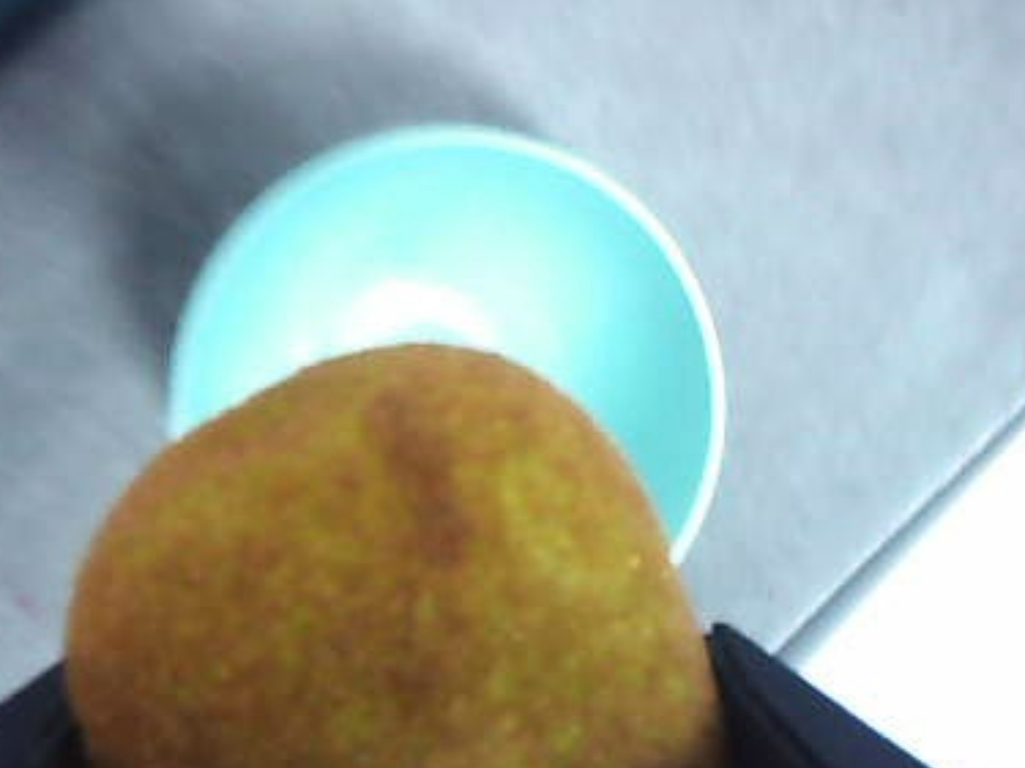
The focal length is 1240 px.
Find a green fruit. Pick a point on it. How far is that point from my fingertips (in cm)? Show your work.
Where the fingertips would meet: pixel (426, 665), depth ≈ 12.3 cm
Green fruit: pixel (392, 692), depth ≈ 9.5 cm
Forward = object depth - fingertip depth = 9.5 - 12.3 = -2.8 cm
Right of the fingertips ≈ -0.3 cm
Down from the fingertips ≈ -0.5 cm
Straight-line distance = √(forward² + right² + down²) = √((-2.8)² + (-0.3)² + (-0.5)²) = 2.9 cm
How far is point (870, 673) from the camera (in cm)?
34.0
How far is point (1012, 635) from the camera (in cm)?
34.5
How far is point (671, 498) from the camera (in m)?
0.280
